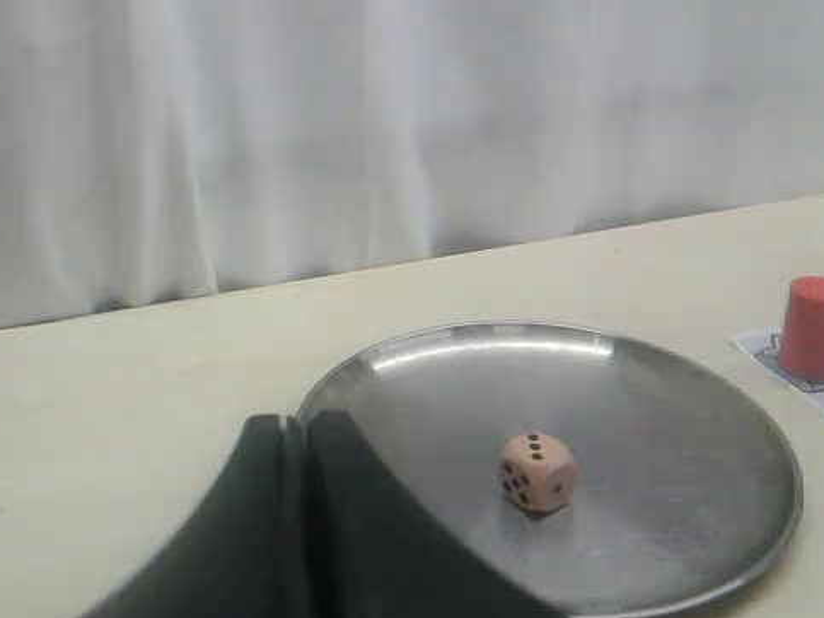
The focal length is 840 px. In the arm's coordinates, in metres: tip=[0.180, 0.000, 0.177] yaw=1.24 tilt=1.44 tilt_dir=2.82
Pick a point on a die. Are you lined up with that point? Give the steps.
Die: at (539, 470)
Spot straight below the gripper: below the image
Gap right in the image ≈ 0.105 m
Gap up in the image ≈ 0.221 m
Image right, in the arm's axes = (cos(yaw), sin(yaw)) = (cos(1.24), sin(1.24)) = (0.325, 0.946)
Image up, in the arm's axes = (-sin(yaw), cos(yaw)) = (-0.946, 0.325)
Move = gap right × image right + gap up × image up = 0.105 × (0.325, 0.946) + 0.221 × (-0.946, 0.325) = (-0.175, 0.171) m
Target = tip + move = (0.180, 0.000) + (-0.175, 0.171) = (0.005, 0.171) m
Distance to move = √((-0.175)² + 0.171²) = 0.245 m
Lined up (within 0.02 m)? 0.245 ≥ 0.02, so no
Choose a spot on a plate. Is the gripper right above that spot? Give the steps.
Plate: at (676, 427)
Spot straight below the gripper: below the image
Gap right in the image ≈ 0.195 m
Gap up in the image ≈ 0.281 m
Image right, in the arm's axes = (cos(yaw), sin(yaw)) = (cos(1.24), sin(1.24)) = (0.325, 0.946)
Image up, in the arm's axes = (-sin(yaw), cos(yaw)) = (-0.946, 0.325)
Move = gap right × image right + gap up × image up = 0.195 × (0.325, 0.946) + 0.281 × (-0.946, 0.325) = (-0.202, 0.276) m
Target = tip + move = (0.180, 0.000) + (-0.202, 0.276) = (-0.022, 0.276) m
Distance to move = √((-0.202)² + 0.276²) = 0.342 m
Lined up (within 0.02 m)? 0.342 ≥ 0.02, so no
